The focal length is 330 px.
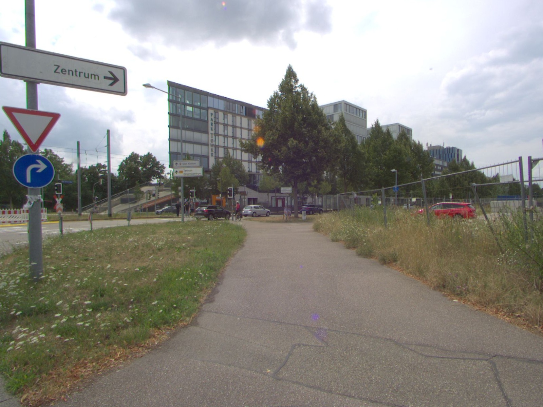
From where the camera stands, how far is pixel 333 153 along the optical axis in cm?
3447

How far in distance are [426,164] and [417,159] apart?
1.64 meters

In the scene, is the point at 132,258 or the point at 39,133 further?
the point at 132,258

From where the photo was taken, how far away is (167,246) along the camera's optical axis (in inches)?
415

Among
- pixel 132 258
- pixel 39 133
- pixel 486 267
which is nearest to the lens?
pixel 486 267

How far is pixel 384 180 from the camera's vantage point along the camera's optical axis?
4588 cm

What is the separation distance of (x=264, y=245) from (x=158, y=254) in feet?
14.2

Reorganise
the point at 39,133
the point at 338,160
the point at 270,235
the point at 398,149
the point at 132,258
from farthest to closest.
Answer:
1. the point at 398,149
2. the point at 338,160
3. the point at 270,235
4. the point at 132,258
5. the point at 39,133

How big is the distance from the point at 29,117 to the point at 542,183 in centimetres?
832

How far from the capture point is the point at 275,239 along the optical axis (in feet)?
46.2

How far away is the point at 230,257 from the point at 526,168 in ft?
23.3

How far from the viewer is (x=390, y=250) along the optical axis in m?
7.89

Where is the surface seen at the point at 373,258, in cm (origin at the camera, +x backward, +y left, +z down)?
(-848, -264, 137)

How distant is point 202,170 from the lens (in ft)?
85.7

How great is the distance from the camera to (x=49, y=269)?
681cm

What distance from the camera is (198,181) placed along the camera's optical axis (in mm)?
67016

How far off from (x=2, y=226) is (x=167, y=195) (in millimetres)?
56933

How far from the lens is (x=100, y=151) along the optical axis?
121 feet

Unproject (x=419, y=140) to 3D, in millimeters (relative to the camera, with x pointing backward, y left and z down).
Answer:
(-54658, -24660, -9994)

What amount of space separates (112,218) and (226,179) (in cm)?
2933

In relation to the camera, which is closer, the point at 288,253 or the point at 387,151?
the point at 288,253

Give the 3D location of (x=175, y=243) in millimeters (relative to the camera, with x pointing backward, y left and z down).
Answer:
(-11792, 3368, 1346)

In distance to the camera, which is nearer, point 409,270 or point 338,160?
point 409,270
